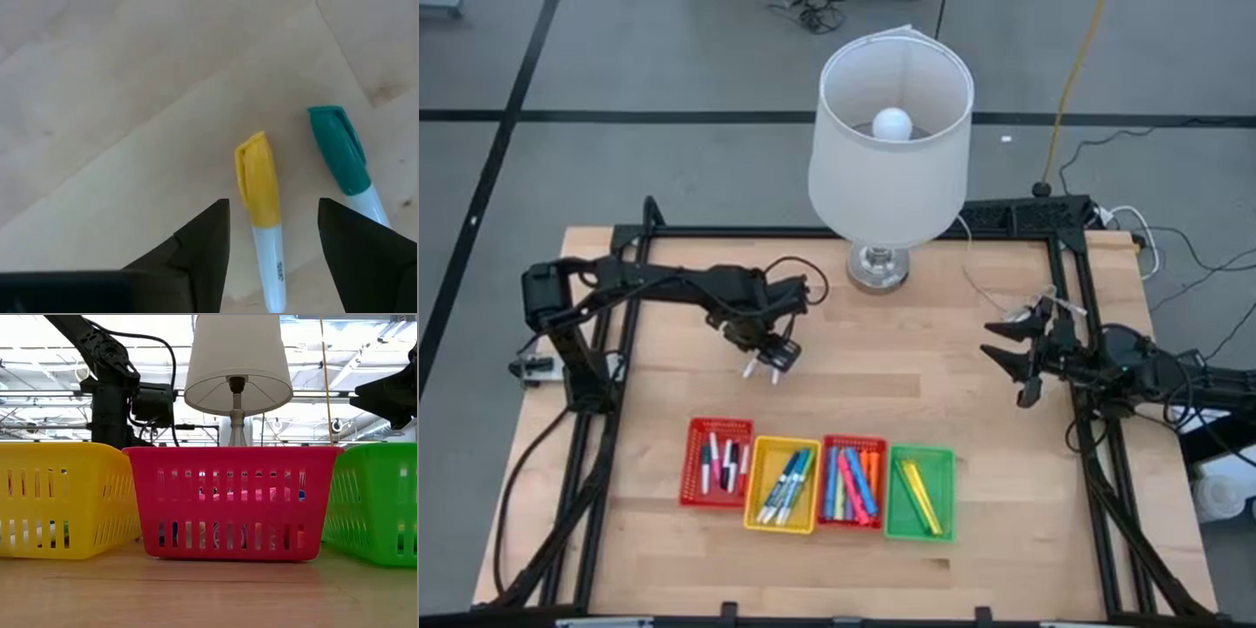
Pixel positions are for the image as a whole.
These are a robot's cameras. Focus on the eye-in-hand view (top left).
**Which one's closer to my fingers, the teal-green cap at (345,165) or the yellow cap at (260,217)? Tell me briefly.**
The closer one is the yellow cap.

